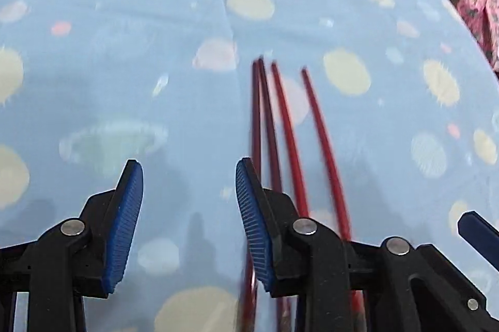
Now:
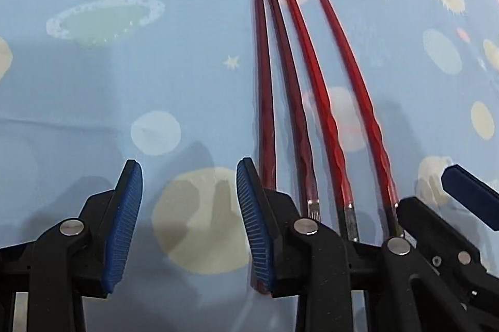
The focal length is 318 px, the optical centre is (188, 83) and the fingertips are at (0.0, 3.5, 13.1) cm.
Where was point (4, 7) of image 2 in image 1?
[18, 119]
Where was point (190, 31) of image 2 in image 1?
[191, 160]
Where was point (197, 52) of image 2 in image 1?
[197, 182]
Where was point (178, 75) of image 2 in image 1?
[179, 205]
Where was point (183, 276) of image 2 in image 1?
out of view
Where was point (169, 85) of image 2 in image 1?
[171, 215]
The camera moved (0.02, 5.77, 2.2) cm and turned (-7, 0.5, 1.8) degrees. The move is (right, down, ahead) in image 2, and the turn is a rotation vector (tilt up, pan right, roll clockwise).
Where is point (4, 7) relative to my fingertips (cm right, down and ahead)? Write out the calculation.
Match in image 1: (18, 119)
Lens distortion: too large to triangulate
Depth by eye: about 19.2 cm
Right of the camera: about -12.9 cm
Down from the camera: about -5.3 cm
Offset = (right, down, depth) - fingertips = (-12.9, -5.3, 19.2) - (0.0, 3.5, 13.1) = (-12.9, -8.8, 6.1) cm
Between the fingers? no
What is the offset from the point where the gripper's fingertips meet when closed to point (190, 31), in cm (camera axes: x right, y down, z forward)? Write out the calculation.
Match in image 1: (191, 160)
Lens distortion: small
Corrected for the turn = (191, 160) rotated by (7, -0.5, -1.8) degrees = (190, 120)
Disparity in y = 120 - 31 = 89 px
Pixels from centre = 120 - 83 = 37 px
Depth = (focal length * move down - pixels from centre * move ahead) / disparity = (318 * 5.77 - 37 * 2.2) / 89 = (1834.86 - 81.4) / 89 = 1753.46 / 89 = 19.7 cm
Right of the camera = (x - centre x) * depth / focal length = (190 - 188) * 19.7 / 318 = 0.1 cm
Down from the camera = (y - centre y) * depth / focal length = (31 - 83) * 19.7 / 318 = -3.2 cm
Offset = (right, down, depth) - fingertips = (0.1, -3.2, 19.7) - (0.0, 3.5, 13.1) = (0.1, -6.7, 6.6) cm
Between the fingers? no
